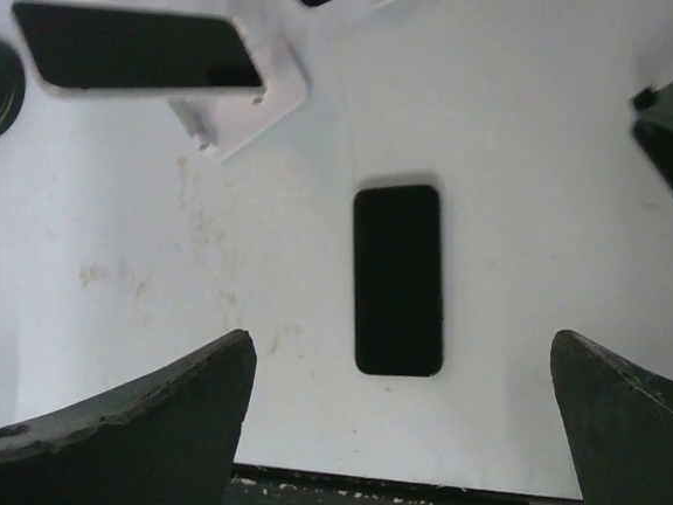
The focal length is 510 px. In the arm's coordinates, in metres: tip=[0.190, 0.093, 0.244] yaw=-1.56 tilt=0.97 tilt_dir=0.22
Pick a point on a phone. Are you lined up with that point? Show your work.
Phone: pixel (396, 211)
Spot straight below the gripper: (497, 321)
Offset right in the image ≈ -0.075 m
Offset up in the image ≈ 0.086 m
Image right, in the arm's axes = (cos(yaw), sin(yaw)) = (cos(-1.56), sin(-1.56)) = (0.011, -1.000)
Image up, in the arm's axes = (-sin(yaw), cos(yaw)) = (1.000, 0.011)
Move = offset right × image right + offset up × image up = -0.075 × (0.011, -1.000) + 0.086 × (1.000, 0.011) = (0.085, 0.076) m
Target = tip + move = (0.190, 0.093) + (0.085, 0.076) = (0.275, 0.169) m
Distance to move = √(0.085² + 0.076²) = 0.114 m
Lined up (within 0.02 m)? 0.114 ≥ 0.02, so no
